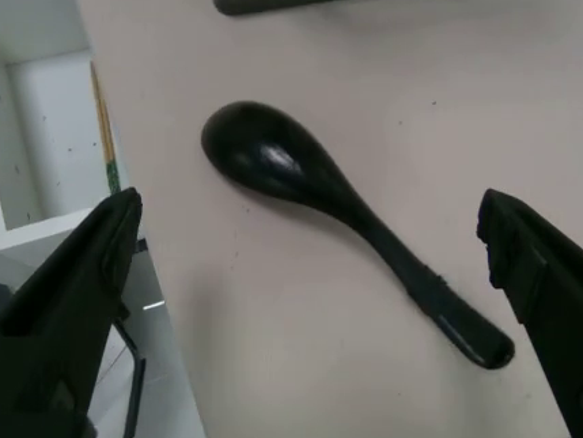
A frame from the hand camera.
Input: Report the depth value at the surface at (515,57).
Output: 9.7 inches
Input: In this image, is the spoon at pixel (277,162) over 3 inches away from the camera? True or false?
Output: true
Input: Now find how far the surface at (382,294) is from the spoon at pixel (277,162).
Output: 2.9 inches
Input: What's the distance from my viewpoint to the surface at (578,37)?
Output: 10.1 inches
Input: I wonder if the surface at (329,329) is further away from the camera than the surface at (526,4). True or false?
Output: false
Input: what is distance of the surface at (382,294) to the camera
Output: 7.8 inches
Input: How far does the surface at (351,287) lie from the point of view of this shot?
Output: 7.7 inches
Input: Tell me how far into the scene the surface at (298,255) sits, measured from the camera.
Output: 7.7 inches
